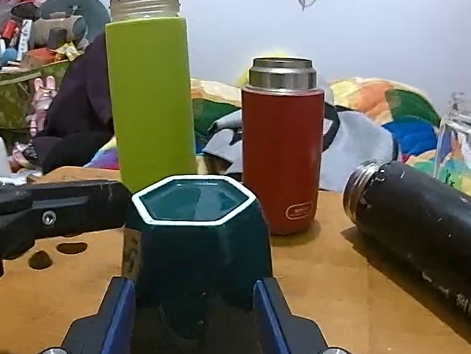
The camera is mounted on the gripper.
Q1. teleop here, will the red flask fit between the pads at 3 cm open? (yes/no)
A1. No

Q2. Which has the lower depth value, the teal cup or the green bottle?
A2. The teal cup

Q3. In this picture, how far from the camera is the red flask?
A3. 22.7 cm

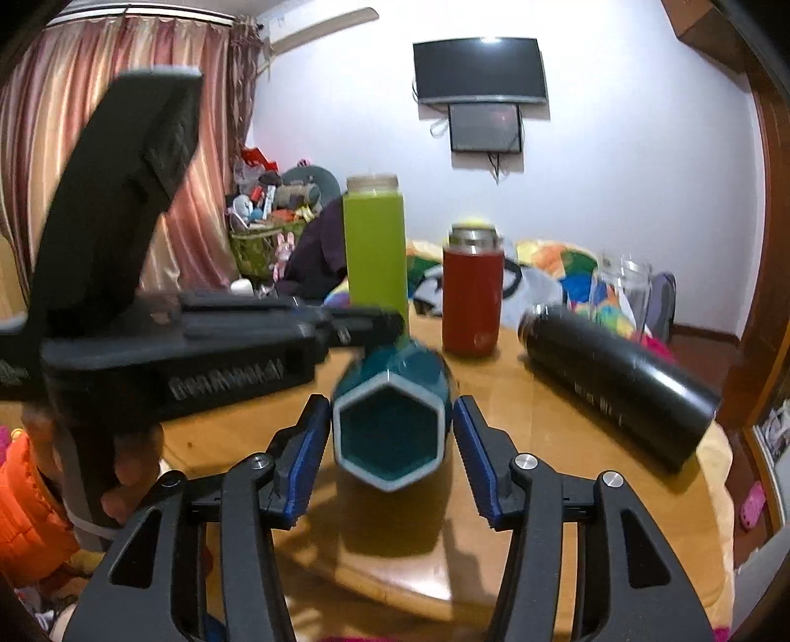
Q4. teleop here, will the teal cup fit between the pads at 3 cm open? (yes/no)
A4. No

Q5. Which has the lower depth value, the red flask or the teal cup?
A5. The teal cup

Q6. In this picture, how far from the camera is the green bottle?
A6. 27.9 cm

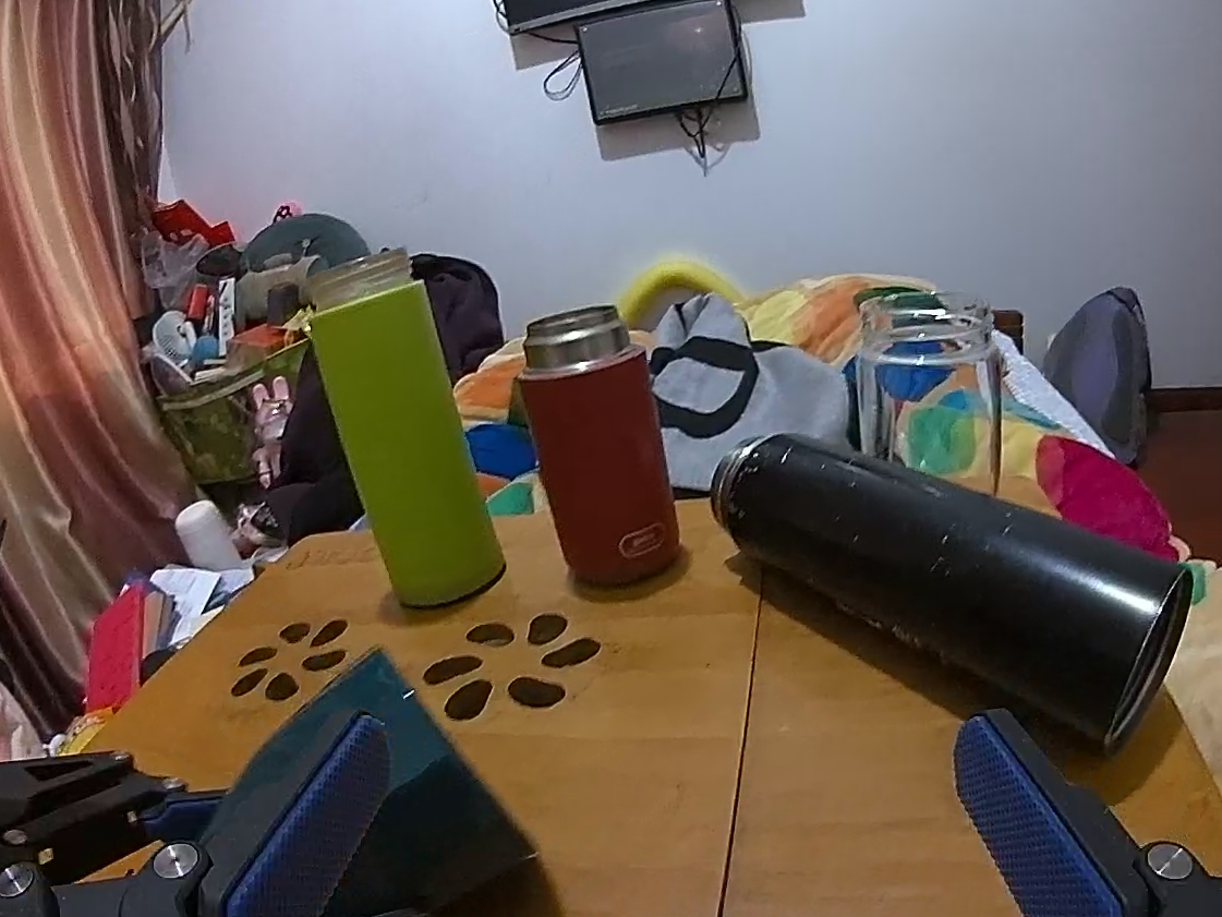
Q7. In this picture, how far from the camera is the green bottle?
A7. 28.2 cm

